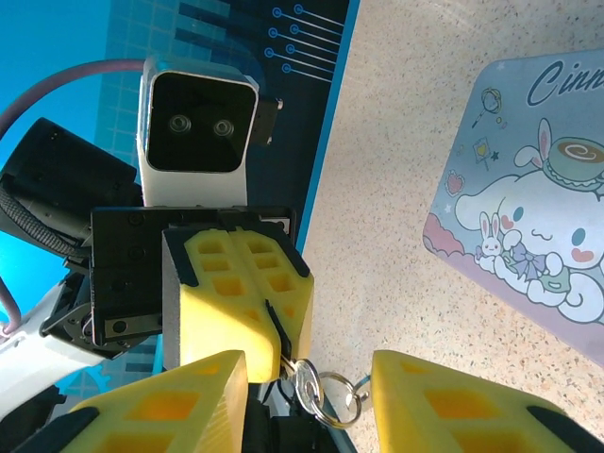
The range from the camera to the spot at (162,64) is 14 centimetres.
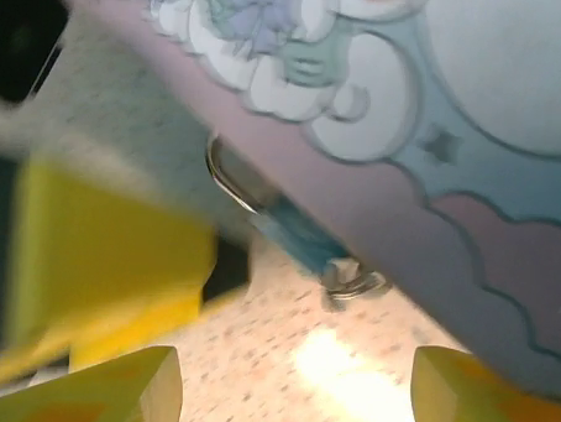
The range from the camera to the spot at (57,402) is 7 centimetres.
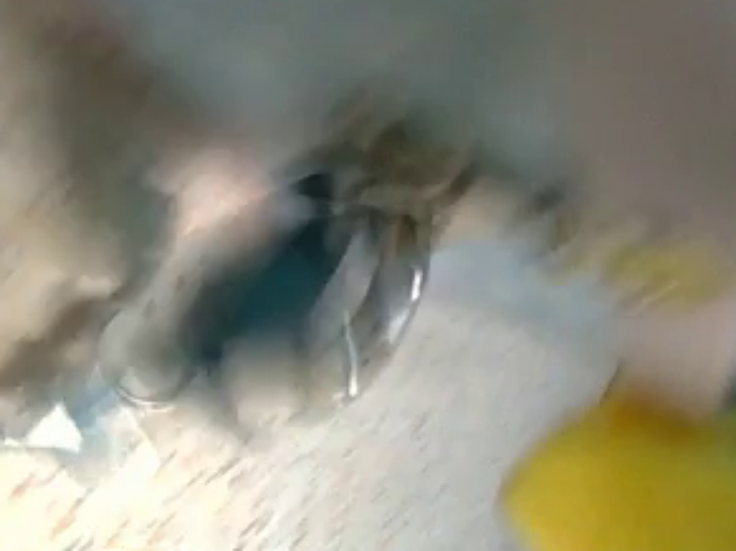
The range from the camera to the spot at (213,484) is 18 centimetres.
